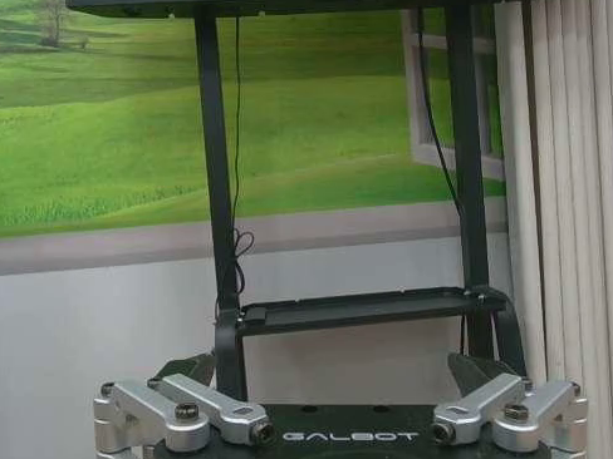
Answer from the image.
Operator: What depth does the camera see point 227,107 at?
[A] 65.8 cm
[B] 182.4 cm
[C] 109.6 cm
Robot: C
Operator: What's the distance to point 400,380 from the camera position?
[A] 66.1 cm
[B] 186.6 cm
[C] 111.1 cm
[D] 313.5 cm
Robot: C
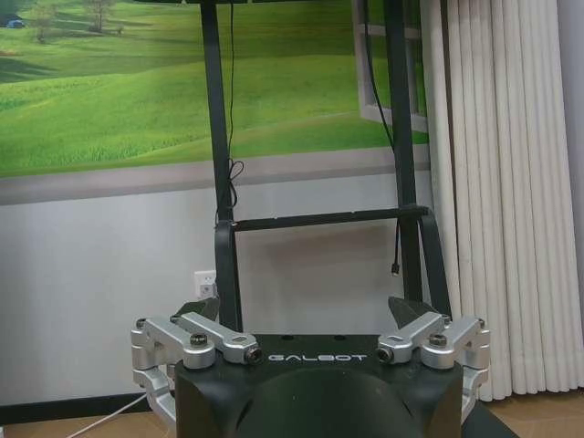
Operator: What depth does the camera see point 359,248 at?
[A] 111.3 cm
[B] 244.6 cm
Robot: A
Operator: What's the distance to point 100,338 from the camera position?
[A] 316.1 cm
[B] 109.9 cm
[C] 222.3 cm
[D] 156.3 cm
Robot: B
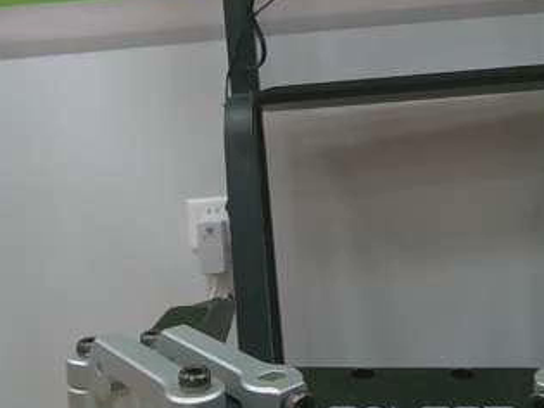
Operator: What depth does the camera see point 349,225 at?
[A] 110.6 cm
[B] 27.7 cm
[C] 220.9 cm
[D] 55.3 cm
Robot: A
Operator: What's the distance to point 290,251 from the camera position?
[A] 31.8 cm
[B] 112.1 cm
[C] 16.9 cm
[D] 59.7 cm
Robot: B
